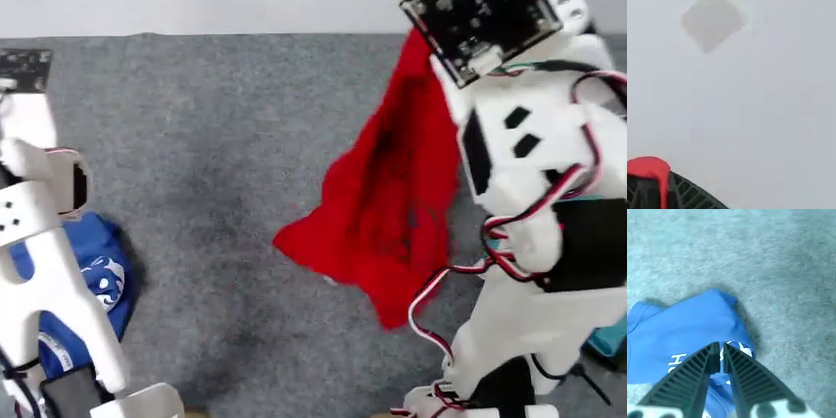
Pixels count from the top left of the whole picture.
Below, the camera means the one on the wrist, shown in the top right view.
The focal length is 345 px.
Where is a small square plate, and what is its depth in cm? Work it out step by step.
Pixel: (713, 18)
Edges: (692, 37), (731, 3)
Size in pixels = √((731 − 692)² + (37 − 3)²) = 52 px
Physical size ≈ 6.3 cm
Depth = focal length × physical size / size in pixels = 345 × 6.3 / 52 = 41.8 cm
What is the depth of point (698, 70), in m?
0.453
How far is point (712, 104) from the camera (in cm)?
47.1
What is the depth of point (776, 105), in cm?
46.0
